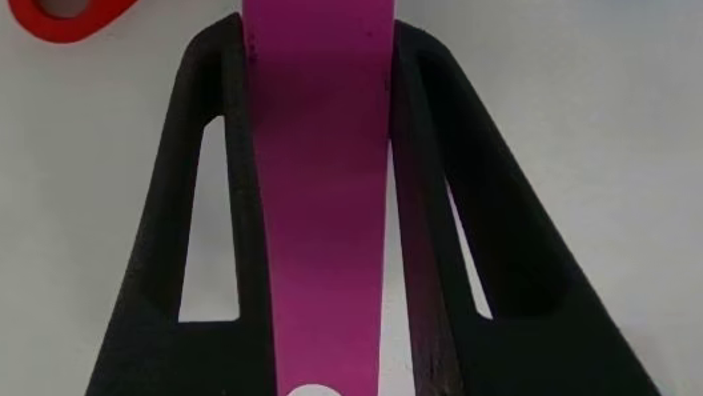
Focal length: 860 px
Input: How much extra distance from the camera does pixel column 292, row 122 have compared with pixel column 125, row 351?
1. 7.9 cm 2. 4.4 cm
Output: 2. 4.4 cm
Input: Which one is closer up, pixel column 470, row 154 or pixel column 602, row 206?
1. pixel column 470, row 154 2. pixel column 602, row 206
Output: 1. pixel column 470, row 154
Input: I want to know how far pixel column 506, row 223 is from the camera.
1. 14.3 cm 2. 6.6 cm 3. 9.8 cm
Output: 3. 9.8 cm
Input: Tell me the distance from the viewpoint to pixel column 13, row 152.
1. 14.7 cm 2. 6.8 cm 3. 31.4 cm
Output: 1. 14.7 cm
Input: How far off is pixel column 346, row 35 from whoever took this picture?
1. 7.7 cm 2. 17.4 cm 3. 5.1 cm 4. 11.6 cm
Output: 4. 11.6 cm
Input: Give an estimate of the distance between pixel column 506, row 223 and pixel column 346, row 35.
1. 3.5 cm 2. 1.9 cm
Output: 1. 3.5 cm
